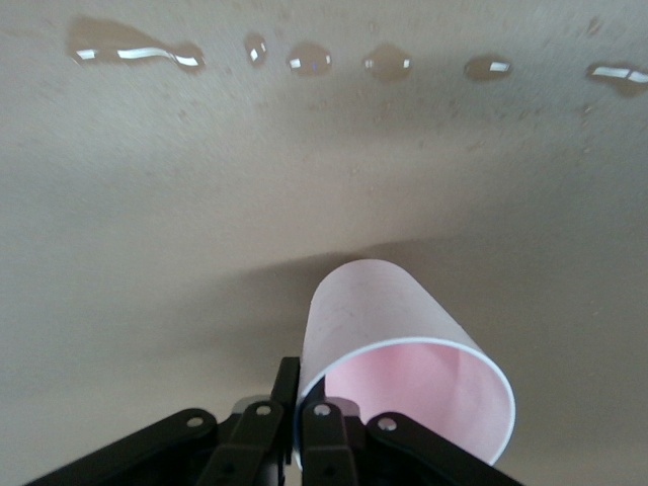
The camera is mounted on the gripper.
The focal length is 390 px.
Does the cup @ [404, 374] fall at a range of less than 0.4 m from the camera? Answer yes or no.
Yes
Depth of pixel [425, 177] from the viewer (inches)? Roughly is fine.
8
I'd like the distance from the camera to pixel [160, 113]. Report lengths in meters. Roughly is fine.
0.19
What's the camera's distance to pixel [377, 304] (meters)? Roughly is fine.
0.15
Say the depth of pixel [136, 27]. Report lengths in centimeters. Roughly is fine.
18
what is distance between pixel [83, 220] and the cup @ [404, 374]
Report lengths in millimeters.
189
